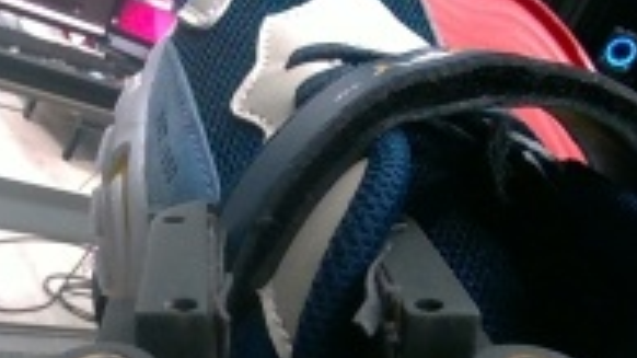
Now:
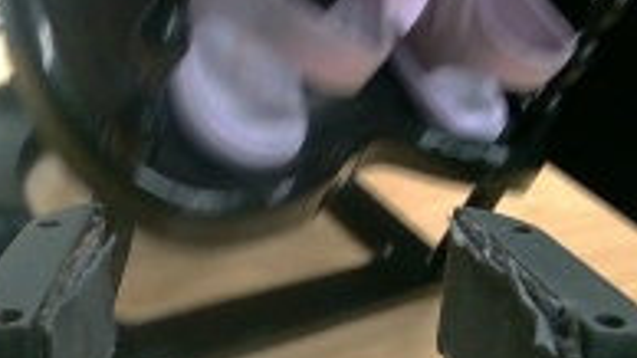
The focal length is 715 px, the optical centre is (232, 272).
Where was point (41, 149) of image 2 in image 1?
out of view
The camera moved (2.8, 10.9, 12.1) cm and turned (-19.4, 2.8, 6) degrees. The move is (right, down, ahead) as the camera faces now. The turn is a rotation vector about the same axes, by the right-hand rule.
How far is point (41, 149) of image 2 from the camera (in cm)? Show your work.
Match in image 1: out of view, so can't triangulate
Depth by eye ≈ 39.7 cm
